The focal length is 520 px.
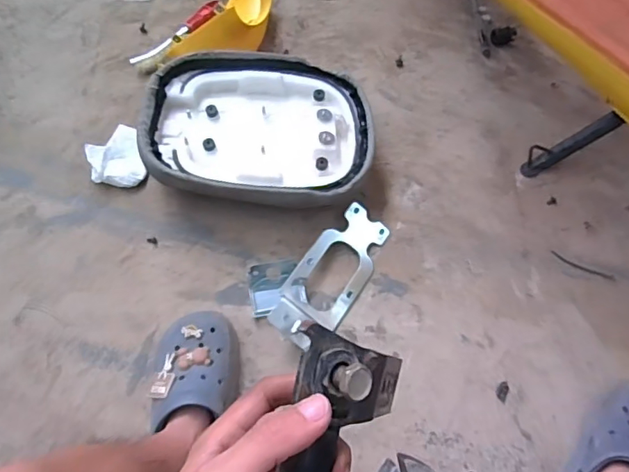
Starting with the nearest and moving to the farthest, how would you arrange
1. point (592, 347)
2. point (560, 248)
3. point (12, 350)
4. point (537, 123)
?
point (12, 350)
point (592, 347)
point (560, 248)
point (537, 123)

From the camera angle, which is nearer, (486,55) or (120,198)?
(120,198)

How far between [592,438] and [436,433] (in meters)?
0.201

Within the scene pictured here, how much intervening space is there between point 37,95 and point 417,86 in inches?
27.90

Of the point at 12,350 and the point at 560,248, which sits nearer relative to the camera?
the point at 12,350

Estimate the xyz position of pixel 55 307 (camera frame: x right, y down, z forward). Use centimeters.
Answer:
(-38.6, 10.7, 75.0)

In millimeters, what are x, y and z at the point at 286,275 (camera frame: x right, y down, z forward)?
(-44, 62, 795)

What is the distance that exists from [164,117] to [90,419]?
0.471 meters

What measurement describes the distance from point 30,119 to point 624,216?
3.442 ft

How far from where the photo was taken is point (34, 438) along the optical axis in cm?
67.2

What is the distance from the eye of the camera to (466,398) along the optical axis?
29.51 inches

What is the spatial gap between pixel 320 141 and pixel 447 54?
0.397 m

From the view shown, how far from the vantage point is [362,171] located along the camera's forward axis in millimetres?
806

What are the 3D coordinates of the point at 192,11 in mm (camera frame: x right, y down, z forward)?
(-246, -452, 1036)

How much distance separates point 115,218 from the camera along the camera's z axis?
83.0 cm

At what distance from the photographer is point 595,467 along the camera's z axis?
666 millimetres

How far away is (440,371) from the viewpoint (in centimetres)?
76.9

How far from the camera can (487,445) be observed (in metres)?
0.724

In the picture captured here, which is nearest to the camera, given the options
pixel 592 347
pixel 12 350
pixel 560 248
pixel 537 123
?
pixel 12 350

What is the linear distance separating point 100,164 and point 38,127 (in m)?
0.164

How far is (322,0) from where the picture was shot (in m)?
1.083

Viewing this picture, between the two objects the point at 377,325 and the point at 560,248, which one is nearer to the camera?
the point at 377,325

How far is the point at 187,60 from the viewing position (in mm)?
850
